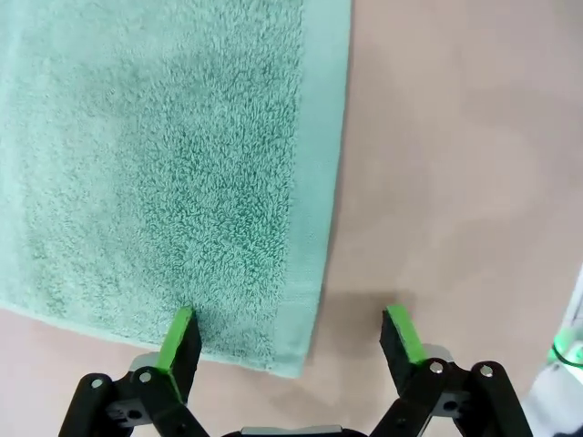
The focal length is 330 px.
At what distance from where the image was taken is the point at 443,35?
0.110 m

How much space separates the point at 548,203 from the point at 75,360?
28.4 cm

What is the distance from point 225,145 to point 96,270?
0.302 ft

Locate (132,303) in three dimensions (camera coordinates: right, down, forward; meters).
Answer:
(-0.079, 0.040, 0.149)

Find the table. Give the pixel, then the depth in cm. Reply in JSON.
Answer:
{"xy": [455, 137], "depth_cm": 12.3}

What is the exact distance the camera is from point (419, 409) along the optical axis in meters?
0.077

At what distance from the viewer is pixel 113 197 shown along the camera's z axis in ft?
0.439

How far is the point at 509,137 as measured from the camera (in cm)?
12.1

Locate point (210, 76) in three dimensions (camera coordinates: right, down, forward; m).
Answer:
(-0.031, -0.058, 0.118)

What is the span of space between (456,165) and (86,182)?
16.4cm

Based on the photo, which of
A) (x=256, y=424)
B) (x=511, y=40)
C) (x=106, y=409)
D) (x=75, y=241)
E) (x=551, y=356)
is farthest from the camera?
(x=551, y=356)

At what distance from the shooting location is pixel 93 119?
0.406ft

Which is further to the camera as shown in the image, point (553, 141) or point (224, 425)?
point (224, 425)

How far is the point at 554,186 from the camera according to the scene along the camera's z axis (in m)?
0.126

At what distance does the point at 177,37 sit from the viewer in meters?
0.114

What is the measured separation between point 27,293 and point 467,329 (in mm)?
252

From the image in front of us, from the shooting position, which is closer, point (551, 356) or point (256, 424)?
point (256, 424)

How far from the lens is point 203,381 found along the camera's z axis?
0.162 meters
